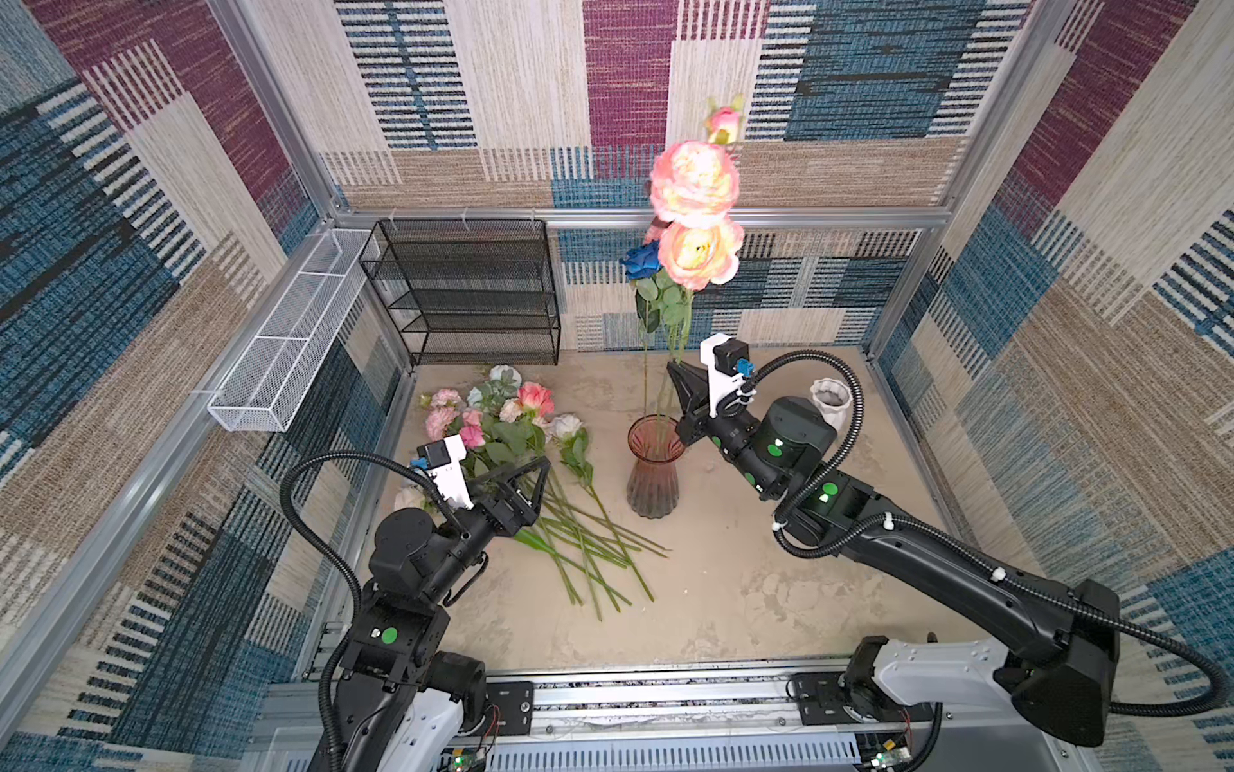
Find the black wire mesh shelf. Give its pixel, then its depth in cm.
(459, 292), 112.7 cm
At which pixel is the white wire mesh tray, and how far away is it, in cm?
(309, 309), 83.4 cm
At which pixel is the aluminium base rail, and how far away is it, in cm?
(732, 712), 74.1 cm
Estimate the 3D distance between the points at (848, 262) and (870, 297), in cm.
12.9
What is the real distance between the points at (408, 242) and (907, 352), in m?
1.148
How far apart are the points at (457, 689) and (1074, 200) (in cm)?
110.7
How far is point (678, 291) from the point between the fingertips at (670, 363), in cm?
16.2
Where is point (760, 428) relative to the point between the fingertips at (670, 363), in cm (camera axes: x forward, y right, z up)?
-13.8, 8.0, -7.8
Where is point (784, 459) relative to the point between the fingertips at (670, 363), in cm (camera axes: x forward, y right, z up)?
-14.9, 10.1, -10.9
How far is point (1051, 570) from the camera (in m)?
0.767
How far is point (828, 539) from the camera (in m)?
0.515
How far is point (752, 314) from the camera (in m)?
1.215
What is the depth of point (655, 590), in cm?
85.8
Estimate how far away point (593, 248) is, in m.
1.058
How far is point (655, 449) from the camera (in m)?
0.855
